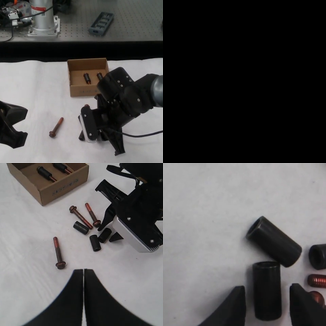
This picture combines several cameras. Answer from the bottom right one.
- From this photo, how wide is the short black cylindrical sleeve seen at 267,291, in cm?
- 1.7 centimeters
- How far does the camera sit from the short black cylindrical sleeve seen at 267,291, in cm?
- 10.8 centimeters
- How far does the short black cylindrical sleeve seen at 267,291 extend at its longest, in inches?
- 1.4 inches
